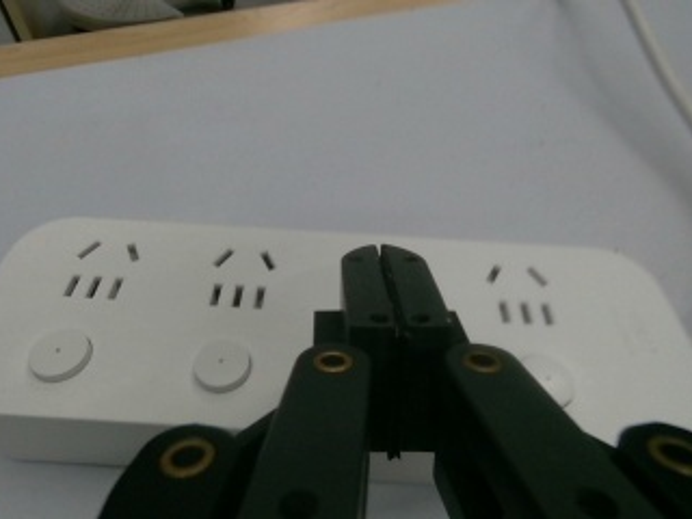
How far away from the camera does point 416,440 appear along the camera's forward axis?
8.1cm

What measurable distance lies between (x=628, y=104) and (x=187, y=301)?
0.28 m

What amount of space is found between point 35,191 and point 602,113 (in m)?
0.30

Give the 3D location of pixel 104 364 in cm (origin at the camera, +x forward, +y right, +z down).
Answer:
(11.6, -6.1, 2.7)

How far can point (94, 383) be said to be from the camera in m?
0.11

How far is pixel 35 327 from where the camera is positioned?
0.398ft

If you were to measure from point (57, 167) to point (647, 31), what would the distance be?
322 mm

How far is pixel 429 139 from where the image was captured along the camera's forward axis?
0.802 ft

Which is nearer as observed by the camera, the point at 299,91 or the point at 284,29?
the point at 299,91

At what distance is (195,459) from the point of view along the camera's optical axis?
0.195ft

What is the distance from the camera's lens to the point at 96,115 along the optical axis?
241 millimetres

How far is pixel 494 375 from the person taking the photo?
6.9 cm

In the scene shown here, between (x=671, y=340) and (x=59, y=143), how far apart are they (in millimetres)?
260

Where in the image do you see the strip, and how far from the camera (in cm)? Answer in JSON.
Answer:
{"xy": [141, 325], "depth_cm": 12.5}

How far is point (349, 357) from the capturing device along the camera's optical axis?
7.3 centimetres

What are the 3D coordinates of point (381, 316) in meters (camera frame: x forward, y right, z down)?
(0.081, 0.006, 0.010)

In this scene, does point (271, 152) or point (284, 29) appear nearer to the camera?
point (271, 152)

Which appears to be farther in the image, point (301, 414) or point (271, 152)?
point (271, 152)
